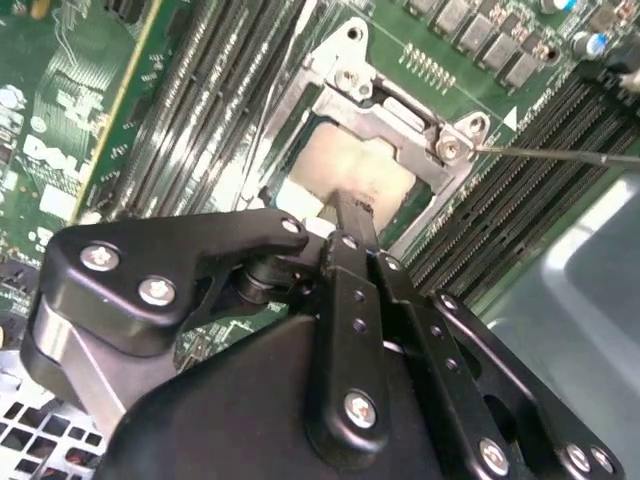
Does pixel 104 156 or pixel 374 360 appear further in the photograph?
pixel 104 156

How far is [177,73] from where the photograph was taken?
0.14 metres

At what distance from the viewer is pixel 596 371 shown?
0.13 m

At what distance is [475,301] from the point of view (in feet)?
0.61

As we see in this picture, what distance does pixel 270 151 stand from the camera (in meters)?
0.15

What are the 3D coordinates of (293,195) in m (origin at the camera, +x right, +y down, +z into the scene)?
(-0.010, -0.016, 0.154)

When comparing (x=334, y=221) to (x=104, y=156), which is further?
(x=334, y=221)

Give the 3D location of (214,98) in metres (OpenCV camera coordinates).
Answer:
(-0.038, -0.050, 0.143)

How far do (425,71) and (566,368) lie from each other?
0.12 meters

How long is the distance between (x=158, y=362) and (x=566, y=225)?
0.17 m

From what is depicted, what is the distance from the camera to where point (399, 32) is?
135 mm

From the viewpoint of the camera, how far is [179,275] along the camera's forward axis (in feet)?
0.25

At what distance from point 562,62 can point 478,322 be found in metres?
0.10

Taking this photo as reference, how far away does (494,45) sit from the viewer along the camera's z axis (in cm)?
13.2

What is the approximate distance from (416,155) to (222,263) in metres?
0.09

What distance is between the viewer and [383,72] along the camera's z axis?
0.463 ft

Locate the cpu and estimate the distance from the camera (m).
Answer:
(344, 159), 0.147 m

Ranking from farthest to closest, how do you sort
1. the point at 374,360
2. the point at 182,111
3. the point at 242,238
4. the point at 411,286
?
the point at 182,111
the point at 411,286
the point at 242,238
the point at 374,360
